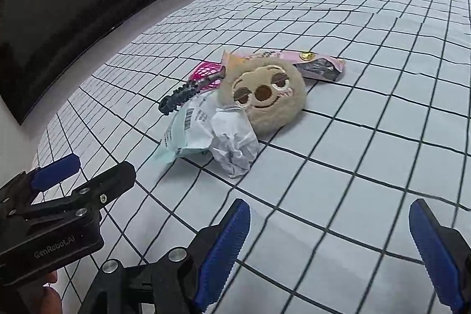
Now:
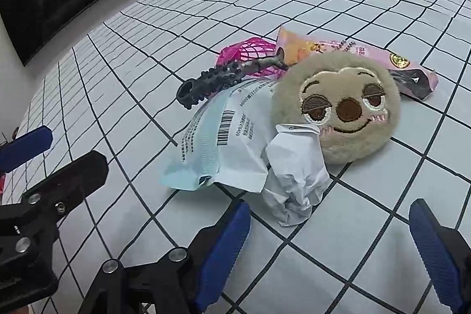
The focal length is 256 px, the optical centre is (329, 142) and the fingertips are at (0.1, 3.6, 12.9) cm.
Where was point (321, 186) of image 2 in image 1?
[250, 144]
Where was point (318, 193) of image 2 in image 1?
[250, 149]
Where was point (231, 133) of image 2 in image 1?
[192, 120]
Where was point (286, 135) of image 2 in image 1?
[222, 113]
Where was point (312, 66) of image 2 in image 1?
[238, 71]
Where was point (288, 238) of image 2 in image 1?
[235, 184]
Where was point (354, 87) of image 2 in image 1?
[265, 78]
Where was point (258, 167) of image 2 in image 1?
[207, 135]
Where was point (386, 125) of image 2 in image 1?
[293, 98]
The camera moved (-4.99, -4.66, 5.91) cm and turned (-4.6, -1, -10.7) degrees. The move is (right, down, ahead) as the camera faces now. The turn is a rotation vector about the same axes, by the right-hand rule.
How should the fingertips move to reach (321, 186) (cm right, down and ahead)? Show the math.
Match in image 1: (250, 144)
Lens distortion: small
With the camera's turn undone = (250, 144) rotated by (4.6, 1, 10.7) degrees = (257, 109)
Parallax in y = 109 − 186 = -77 px
Pixels from centre = 109 − 142 = -33 px
Depth = (focal length × move down − pixels from centre × move ahead) / parallax = (256 × (-4.66) − (-33) × 5.91) / (-77) = (-1192.96 − (-195.03)) / (-77) = -997.93 / (-77) = 13.0 cm
Right of the camera = (x − centre x) × depth / focal length = (321 − 329) × 13.0 / 256 = -0.4 cm
Down from the camera = (y − centre y) × depth / focal length = (186 − 142) × 13.0 / 256 = 2.2 cm
From the fingertips = (right, down, depth) − fingertips = (-0.4, 2.2, 13.0) − (0.1, 3.6, 12.9) = (-0.5, -1.4, 0.1) cm
Would closing now pinch that exact spot? maybe
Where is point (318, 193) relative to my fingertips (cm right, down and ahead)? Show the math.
Match in image 1: (250, 149)
Lens distortion: small
With the camera's turn undone = (250, 149) rotated by (4.6, 1, 10.7) degrees = (257, 114)
Parallax in y = 114 − 193 = -79 px
Pixels from centre = 114 − 142 = -28 px
Depth = (focal length × move down − pixels from centre × move ahead) / parallax = (256 × (-4.66) − (-28) × 5.91) / (-79) = (-1192.96 − (-165.48)) / (-79) = -1027.48 / (-79) = 13.0 cm
Right of the camera = (x − centre x) × depth / focal length = (318 − 329) × 13.0 / 256 = -0.6 cm
Down from the camera = (y − centre y) × depth / focal length = (193 − 142) × 13.0 / 256 = 2.6 cm
From the fingertips = (right, down, depth) − fingertips = (-0.6, 2.6, 13.0) − (0.1, 3.6, 12.9) = (-0.7, -1.0, 0.1) cm
Would closing now pinch that exact spot? maybe
